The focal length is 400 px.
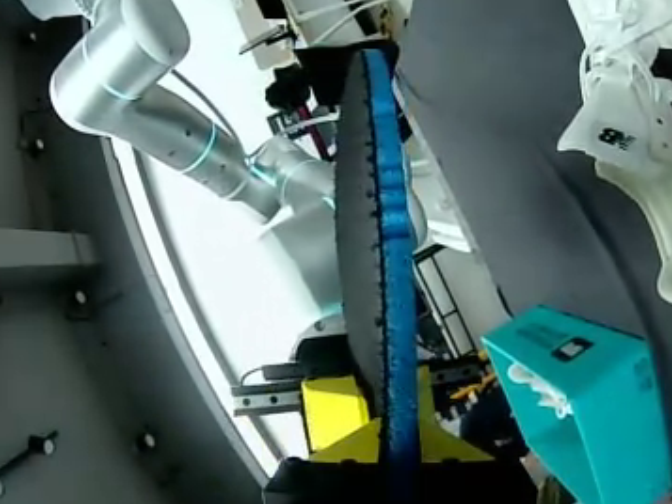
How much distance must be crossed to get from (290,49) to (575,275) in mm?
3225

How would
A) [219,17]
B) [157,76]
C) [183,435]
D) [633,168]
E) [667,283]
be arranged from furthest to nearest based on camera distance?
[219,17] → [183,435] → [157,76] → [667,283] → [633,168]

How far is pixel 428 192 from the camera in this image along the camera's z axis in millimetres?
3237

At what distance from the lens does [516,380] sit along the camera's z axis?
688mm

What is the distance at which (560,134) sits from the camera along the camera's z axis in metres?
0.422

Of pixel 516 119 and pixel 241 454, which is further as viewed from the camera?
pixel 241 454

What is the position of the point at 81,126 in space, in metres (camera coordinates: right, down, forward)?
(-0.327, -0.157, 0.410)

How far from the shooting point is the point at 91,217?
3.041m

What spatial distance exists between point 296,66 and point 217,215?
1.678 metres

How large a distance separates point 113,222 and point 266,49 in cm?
197.6

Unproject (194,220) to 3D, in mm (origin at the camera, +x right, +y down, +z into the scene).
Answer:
(-1261, -279, 3377)

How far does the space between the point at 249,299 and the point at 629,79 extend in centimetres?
334.7

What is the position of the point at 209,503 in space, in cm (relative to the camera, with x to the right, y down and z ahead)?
(-125.9, 225.4, 300.4)

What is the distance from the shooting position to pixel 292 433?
338.8 cm

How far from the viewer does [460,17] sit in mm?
511

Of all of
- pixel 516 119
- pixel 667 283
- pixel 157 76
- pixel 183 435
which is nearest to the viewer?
pixel 667 283

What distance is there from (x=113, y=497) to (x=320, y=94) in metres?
2.967

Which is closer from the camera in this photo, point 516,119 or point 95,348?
point 516,119

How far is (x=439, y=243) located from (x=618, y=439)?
110.28 inches

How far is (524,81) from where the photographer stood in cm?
44.4

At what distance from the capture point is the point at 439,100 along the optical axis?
76.7cm

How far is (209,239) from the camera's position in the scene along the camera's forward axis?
3370 mm
